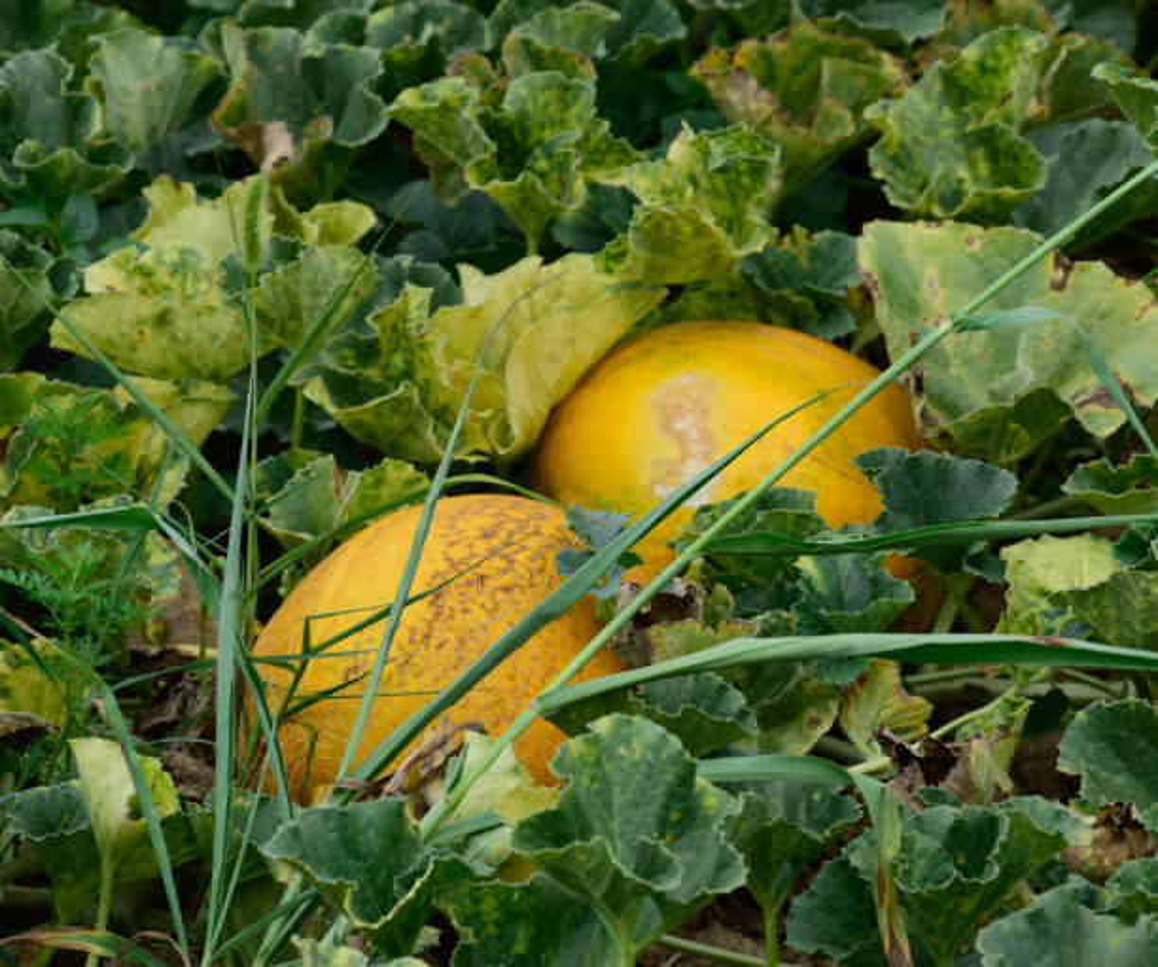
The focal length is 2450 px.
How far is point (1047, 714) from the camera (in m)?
1.384
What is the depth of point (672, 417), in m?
1.536
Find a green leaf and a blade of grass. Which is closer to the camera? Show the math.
Green leaf: at (447, 351), depth ≈ 161.4 cm
Blade of grass: at (422, 536), depth ≈ 121.6 cm
Depths: 121.6 < 161.4
Answer: blade of grass
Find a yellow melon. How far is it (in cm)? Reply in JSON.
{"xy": [710, 417], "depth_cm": 152.8}
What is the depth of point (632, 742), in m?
1.097
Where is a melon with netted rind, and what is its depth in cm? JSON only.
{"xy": [432, 631], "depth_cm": 135.2}
